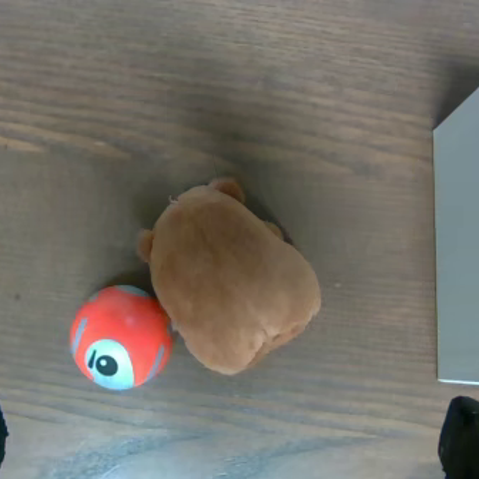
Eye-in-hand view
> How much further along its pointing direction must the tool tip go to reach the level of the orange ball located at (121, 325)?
13.6 centimeters.
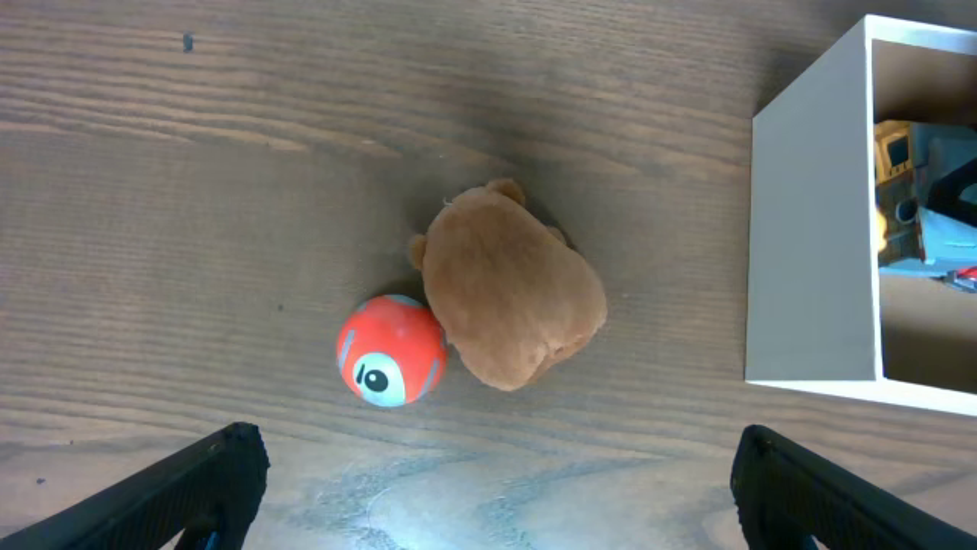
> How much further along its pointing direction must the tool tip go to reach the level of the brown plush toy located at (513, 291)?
12.9 centimeters.
